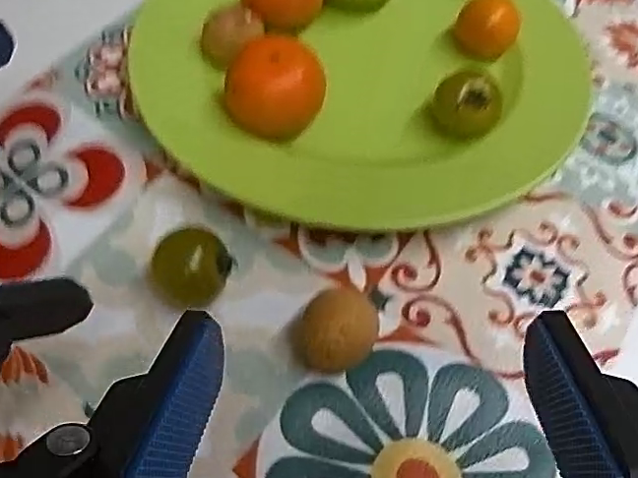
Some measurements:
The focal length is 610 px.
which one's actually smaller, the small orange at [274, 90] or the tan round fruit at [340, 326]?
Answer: the tan round fruit
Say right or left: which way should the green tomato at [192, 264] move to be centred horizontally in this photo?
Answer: right
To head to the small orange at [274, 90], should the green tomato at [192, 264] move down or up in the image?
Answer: up
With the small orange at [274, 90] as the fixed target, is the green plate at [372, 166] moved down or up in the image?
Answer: up
